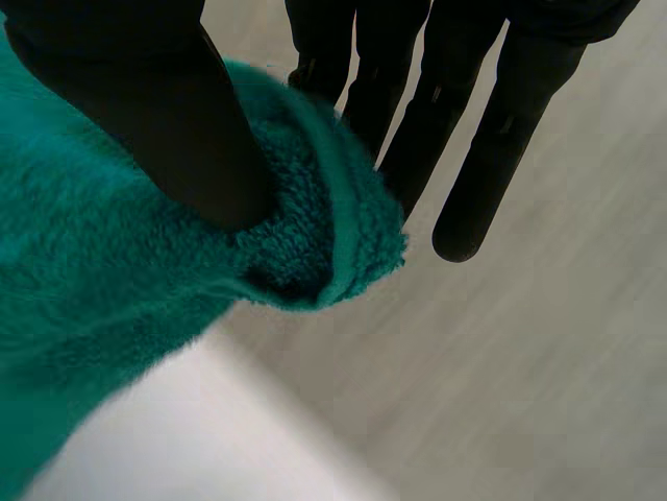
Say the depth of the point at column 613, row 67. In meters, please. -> About 0.446 m.
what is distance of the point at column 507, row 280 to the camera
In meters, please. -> 0.482 m from the camera.
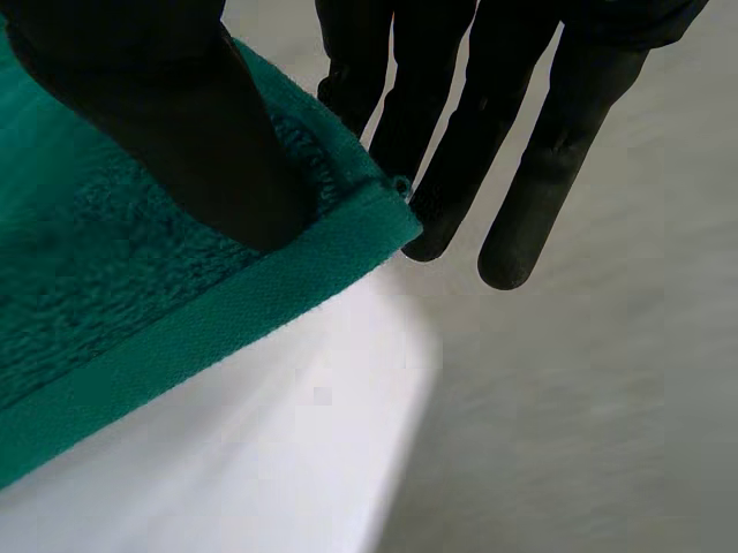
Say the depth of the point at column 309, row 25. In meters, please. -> About 0.579 m.
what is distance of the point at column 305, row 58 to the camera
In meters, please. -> 0.590 m from the camera.
